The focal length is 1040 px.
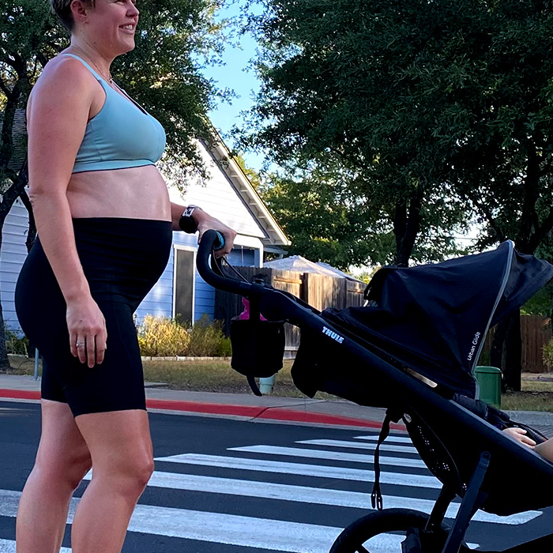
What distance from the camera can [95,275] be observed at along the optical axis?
317cm

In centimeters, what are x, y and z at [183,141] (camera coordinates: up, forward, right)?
(255, 1997, -176)

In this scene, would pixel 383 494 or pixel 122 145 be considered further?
pixel 383 494

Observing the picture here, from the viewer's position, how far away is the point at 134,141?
10.7ft

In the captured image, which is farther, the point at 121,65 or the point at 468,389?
the point at 121,65

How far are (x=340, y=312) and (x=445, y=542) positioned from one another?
0.84 meters

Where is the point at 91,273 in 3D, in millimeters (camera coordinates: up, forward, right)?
(8, 3173, -558)

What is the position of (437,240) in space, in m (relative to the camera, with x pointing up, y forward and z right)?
(1.25, 36.31, 5.60)

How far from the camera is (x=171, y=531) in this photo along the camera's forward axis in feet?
19.5

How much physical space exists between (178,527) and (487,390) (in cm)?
862

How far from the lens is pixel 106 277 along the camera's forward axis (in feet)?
10.5

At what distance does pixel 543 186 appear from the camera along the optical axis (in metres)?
19.5

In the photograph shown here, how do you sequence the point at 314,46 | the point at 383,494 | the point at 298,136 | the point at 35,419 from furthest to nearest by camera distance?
the point at 298,136, the point at 314,46, the point at 35,419, the point at 383,494

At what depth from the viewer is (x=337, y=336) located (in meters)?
3.22

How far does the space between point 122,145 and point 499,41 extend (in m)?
11.2

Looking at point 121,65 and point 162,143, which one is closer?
point 162,143

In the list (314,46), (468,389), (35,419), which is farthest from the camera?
(314,46)

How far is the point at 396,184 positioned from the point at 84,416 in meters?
14.7

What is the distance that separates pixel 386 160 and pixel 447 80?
10.8ft

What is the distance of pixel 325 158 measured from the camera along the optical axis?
65.9 ft

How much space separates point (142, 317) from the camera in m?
26.4

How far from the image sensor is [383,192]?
726 inches

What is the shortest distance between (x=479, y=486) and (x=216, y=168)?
2660cm
